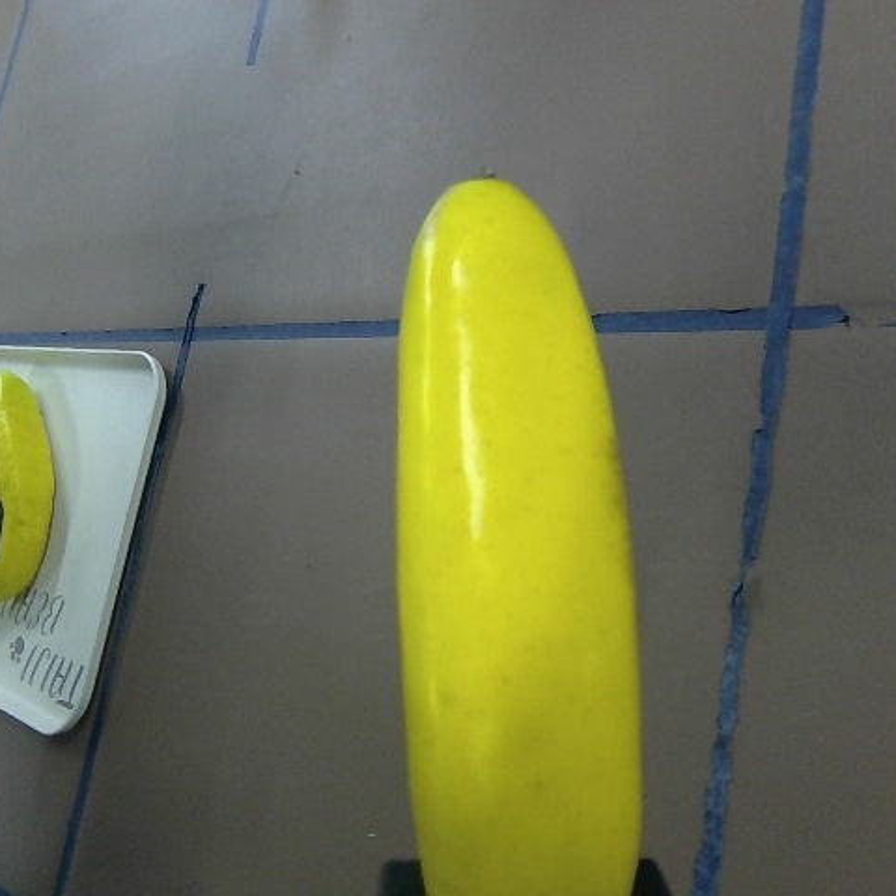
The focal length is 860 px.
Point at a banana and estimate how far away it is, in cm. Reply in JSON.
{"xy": [516, 570], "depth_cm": 11.9}
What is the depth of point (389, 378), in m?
0.486
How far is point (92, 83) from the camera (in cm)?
77.5
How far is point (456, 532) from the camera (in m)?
0.123
